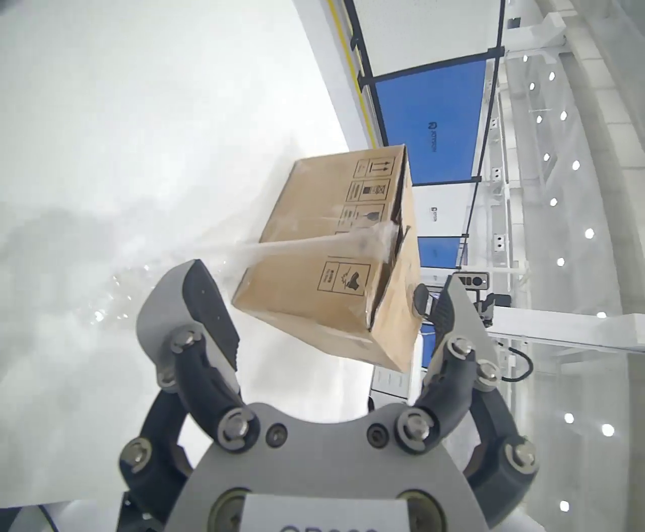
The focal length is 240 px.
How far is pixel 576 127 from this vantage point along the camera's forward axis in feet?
14.959

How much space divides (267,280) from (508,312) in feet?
20.180

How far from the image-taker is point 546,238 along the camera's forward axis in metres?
5.261

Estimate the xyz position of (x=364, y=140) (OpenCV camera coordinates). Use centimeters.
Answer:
(37.0, -125.6, 238.0)

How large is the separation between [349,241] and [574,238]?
714.5 cm

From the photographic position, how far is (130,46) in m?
0.164

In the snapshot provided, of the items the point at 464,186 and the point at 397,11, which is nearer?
the point at 397,11

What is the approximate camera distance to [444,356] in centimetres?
8.0

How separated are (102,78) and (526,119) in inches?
307.30

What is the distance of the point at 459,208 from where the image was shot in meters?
3.385

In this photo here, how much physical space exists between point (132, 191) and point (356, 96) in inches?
97.22

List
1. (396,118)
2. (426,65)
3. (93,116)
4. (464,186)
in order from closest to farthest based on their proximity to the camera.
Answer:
(93,116) → (426,65) → (396,118) → (464,186)

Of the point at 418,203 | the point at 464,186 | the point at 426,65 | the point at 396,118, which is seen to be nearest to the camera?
the point at 426,65

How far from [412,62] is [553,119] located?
5.477 metres

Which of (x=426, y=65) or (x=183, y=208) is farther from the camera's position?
(x=426, y=65)

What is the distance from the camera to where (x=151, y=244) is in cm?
19.5

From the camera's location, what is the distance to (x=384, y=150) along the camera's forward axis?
11.89 inches

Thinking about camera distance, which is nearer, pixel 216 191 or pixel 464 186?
pixel 216 191

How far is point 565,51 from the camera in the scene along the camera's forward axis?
419.8cm

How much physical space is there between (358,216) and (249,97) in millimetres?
192

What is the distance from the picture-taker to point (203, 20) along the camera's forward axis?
0.212 m

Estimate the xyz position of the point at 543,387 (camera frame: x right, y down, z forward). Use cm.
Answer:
(466.0, 261.8, 486.4)

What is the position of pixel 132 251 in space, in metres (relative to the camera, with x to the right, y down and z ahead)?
(-0.153, -0.012, 0.183)
